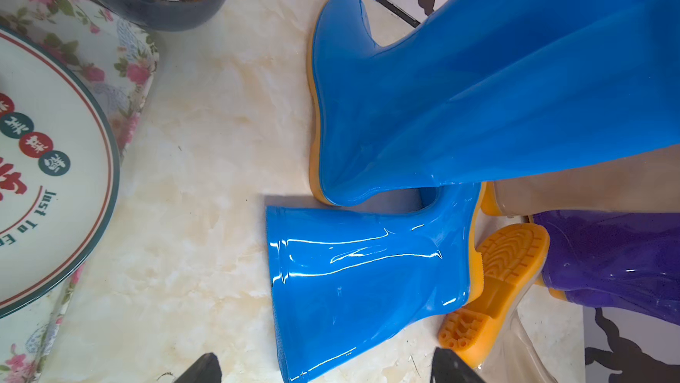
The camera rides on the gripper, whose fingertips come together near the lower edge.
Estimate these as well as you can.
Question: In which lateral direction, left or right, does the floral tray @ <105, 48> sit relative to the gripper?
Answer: The answer is left.

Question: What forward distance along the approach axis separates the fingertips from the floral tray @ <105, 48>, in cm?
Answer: The floral tray @ <105, 48>: 19.7cm.

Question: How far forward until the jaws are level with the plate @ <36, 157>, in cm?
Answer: The plate @ <36, 157>: 12.9cm.

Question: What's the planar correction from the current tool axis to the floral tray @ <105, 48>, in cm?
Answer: The gripper should go 18.6cm left and 11.2cm up.

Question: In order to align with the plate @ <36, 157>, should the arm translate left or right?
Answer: Left, I think.

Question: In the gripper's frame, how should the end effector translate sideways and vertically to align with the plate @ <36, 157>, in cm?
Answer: It's 21.3cm left and 4.1cm up.

